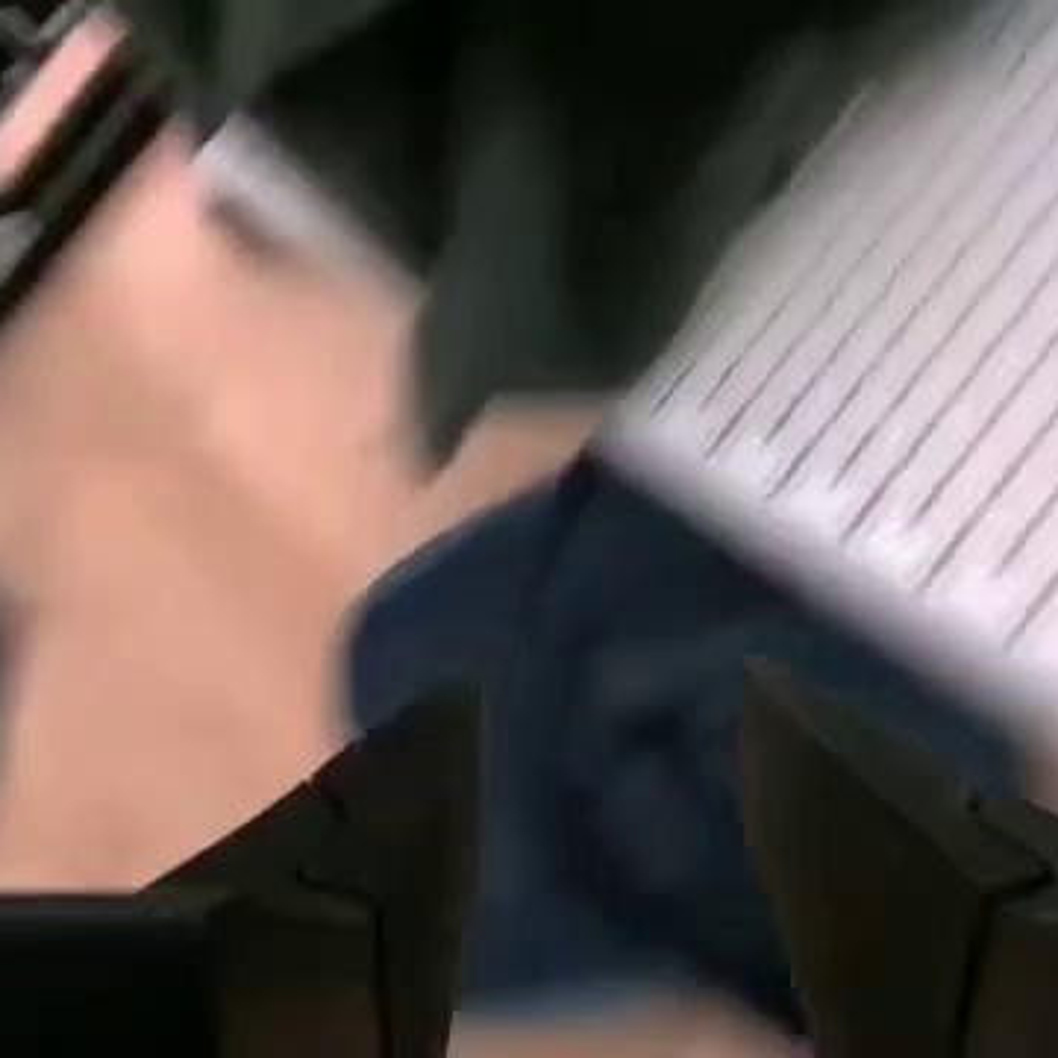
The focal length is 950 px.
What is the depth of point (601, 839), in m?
0.301
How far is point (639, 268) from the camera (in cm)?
18.5
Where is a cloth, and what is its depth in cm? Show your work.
Location: (577, 603)
Edge pixels: (480, 1004), (764, 583)
Apparent size = sqrt((764 - 480)**2 + (1004 - 583)**2) = 508 px
Actual size ~ 16.4 cm
Distance = focal length * actual size / apparent size = 950 * 16.4 / 508 = 30.7 cm
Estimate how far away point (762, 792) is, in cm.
9.4
